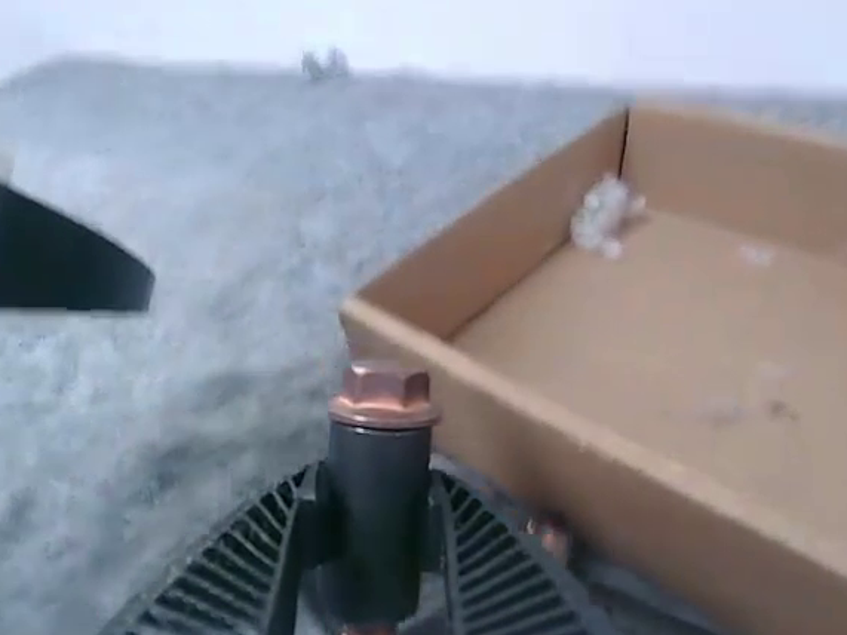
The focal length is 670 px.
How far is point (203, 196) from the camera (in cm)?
36.1
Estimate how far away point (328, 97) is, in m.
0.476
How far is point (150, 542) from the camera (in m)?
0.172
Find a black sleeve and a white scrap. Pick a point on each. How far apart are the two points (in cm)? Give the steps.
Black sleeve: at (373, 508), depth: about 11.3 cm
White scrap: at (605, 217), depth: about 25.0 cm
Gap in the image plane: about 10.9 cm
Depth gap = 25.0 - 11.3 = 13.7 cm
Straight-line distance = sqrt(gap in the image plane^2 + depth gap^2) = sqrt(10.9^2 + 13.7^2) = 17.5 cm
